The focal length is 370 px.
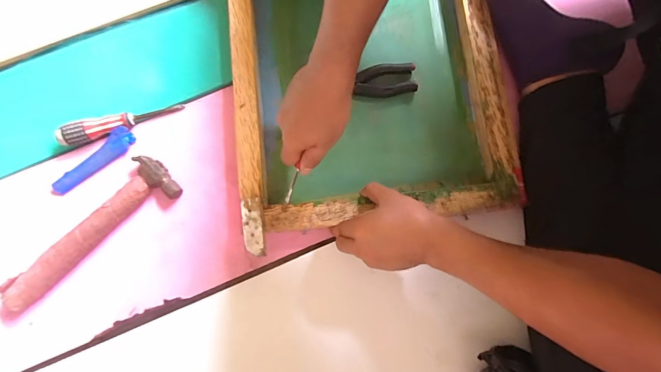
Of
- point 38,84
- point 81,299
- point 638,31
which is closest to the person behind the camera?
point 638,31

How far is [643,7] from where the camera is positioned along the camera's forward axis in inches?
16.54

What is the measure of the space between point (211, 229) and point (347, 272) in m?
0.199

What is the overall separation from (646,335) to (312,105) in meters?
0.351

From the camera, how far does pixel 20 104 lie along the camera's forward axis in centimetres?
54.6

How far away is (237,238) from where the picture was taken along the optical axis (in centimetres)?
51.3

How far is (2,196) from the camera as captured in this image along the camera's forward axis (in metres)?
0.526

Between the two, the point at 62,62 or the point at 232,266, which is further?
the point at 62,62

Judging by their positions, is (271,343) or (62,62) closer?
(271,343)

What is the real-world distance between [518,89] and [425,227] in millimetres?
251

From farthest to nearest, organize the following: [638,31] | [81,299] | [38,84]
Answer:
[38,84] → [81,299] → [638,31]

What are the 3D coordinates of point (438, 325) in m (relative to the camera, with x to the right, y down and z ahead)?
(0.144, 0.185, 0.487)

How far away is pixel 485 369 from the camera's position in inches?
17.33

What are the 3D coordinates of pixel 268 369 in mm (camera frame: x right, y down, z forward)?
(-84, 248, 494)

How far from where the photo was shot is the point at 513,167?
1.590ft

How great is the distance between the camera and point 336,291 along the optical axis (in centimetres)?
50.0

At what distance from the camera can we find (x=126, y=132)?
532 millimetres

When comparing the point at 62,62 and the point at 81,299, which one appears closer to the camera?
the point at 81,299

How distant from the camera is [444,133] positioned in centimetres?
53.7

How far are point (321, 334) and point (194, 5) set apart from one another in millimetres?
535

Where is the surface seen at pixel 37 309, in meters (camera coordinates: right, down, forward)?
(-0.398, 0.167, 0.495)

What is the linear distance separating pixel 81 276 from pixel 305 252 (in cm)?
31.1

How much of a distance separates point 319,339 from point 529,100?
1.410 ft
